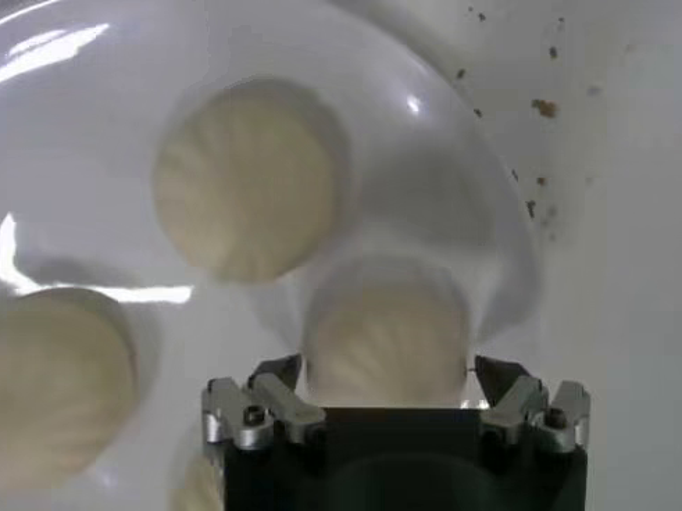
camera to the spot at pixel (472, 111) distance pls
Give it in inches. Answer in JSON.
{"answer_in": 9.1}

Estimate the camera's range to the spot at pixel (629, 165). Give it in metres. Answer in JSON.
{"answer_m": 0.250}

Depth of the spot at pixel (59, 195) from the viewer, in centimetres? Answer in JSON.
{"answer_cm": 21.3}

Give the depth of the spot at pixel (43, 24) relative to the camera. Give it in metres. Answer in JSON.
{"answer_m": 0.195}

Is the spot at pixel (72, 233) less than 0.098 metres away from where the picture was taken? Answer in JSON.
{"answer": false}

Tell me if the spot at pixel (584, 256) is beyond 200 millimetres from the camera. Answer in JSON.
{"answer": true}

